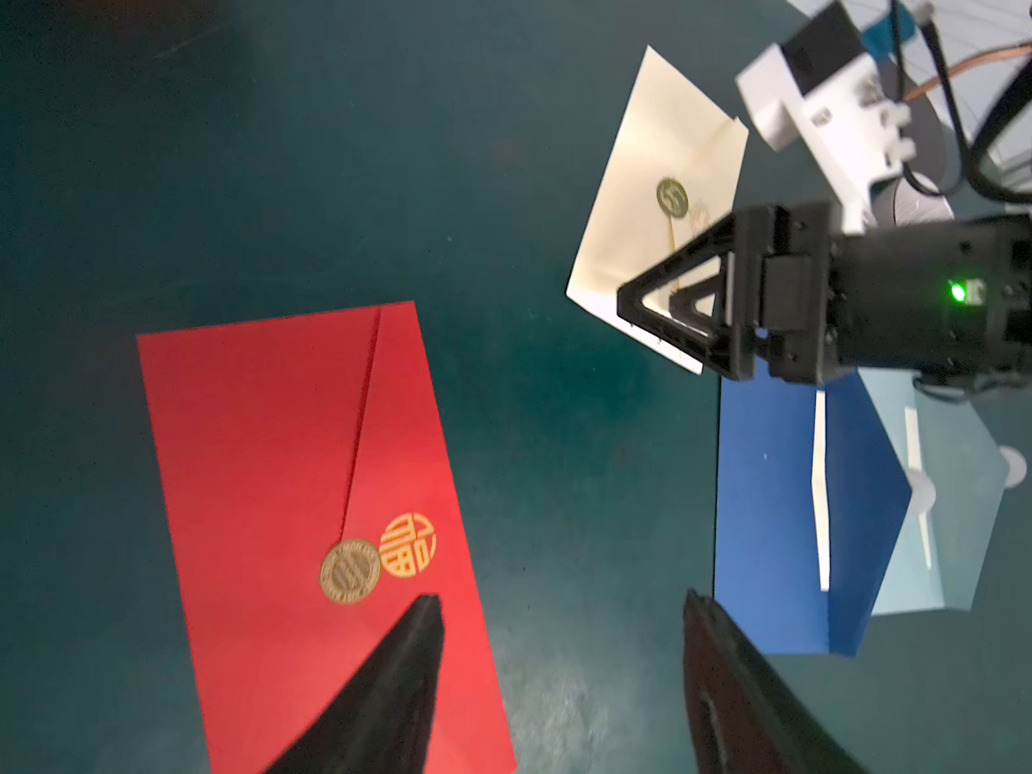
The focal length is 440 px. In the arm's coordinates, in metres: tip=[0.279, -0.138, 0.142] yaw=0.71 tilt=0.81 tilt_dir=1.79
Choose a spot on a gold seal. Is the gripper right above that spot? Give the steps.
Gold seal: pixel (350, 570)
Spot straight below the gripper: (446, 547)
Offset right in the picture: about -0.042 m
Offset up in the picture: about -0.006 m
Picture right, in the arm's axes = (cos(yaw), sin(yaw)) = (cos(0.71), sin(0.71)) = (0.758, 0.652)
Picture up, in the arm's axes = (-sin(yaw), cos(yaw)) = (-0.652, 0.758)
Move = offset right * picture right + offset up * picture up = -0.042 * (0.758, 0.652) + (-0.006) * (-0.652, 0.758) = (-0.028, -0.032) m
New position = tip + move = (0.279, -0.138) + (-0.028, -0.032) = (0.251, -0.170) m
Length of the move = sqrt((-0.028)^2 + (-0.032)^2) = 0.043 m
Lined up (within 0.02 m)? 0.043 >= 0.02, so no
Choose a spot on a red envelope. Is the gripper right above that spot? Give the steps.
Red envelope: pixel (275, 471)
Spot straight below the gripper: (446, 547)
Offset right in the picture: about -0.075 m
Offset up in the picture: about 0.034 m
Picture right, in the arm's axes = (cos(yaw), sin(yaw)) = (cos(0.71), sin(0.71)) = (0.758, 0.652)
Picture up, in the arm's axes = (-sin(yaw), cos(yaw)) = (-0.652, 0.758)
Move = offset right * picture right + offset up * picture up = -0.075 * (0.758, 0.652) + 0.034 * (-0.652, 0.758) = (-0.079, -0.023) m
New position = tip + move = (0.279, -0.138) + (-0.079, -0.023) = (0.200, -0.161) m
Length of the move = sqrt((-0.079)^2 + (-0.023)^2) = 0.082 m
Lined up (within 0.02 m)? 0.082 >= 0.02, so no
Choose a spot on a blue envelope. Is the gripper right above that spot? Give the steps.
Blue envelope: pixel (766, 512)
Spot straight below the gripper: (446, 547)
Offset right in the picture: about 0.219 m
Offset up in the picture: about 0.009 m
Picture right, in the arm's axes = (cos(yaw), sin(yaw)) = (cos(0.71), sin(0.71)) = (0.758, 0.652)
Picture up, in the arm's axes = (-sin(yaw), cos(yaw)) = (-0.652, 0.758)
Move = offset right * picture right + offset up * picture up = 0.219 * (0.758, 0.652) + 0.009 * (-0.652, 0.758) = (0.160, 0.150) m
New position = tip + move = (0.279, -0.138) + (0.160, 0.150) = (0.439, 0.012) m
Length of the move = sqrt(0.160^2 + 0.150^2) = 0.219 m
Lined up (within 0.02 m)? 0.219 >= 0.02, so no
